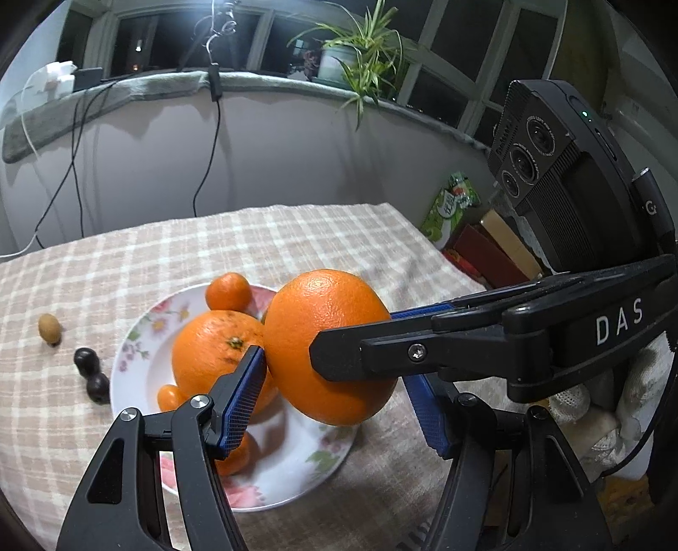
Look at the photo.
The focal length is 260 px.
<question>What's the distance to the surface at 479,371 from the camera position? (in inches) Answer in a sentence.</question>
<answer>The distance between the lens and the surface at 479,371 is 1.9 in.</answer>
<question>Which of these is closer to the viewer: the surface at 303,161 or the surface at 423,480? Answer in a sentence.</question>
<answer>Of the surface at 303,161 and the surface at 423,480, the lower depth value goes to the surface at 423,480.</answer>
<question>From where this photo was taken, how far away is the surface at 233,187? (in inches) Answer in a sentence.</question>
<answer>The distance between the lens and the surface at 233,187 is 18.5 in.</answer>
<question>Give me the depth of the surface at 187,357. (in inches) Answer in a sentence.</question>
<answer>The surface at 187,357 has a depth from the camera of 5.1 in.</answer>
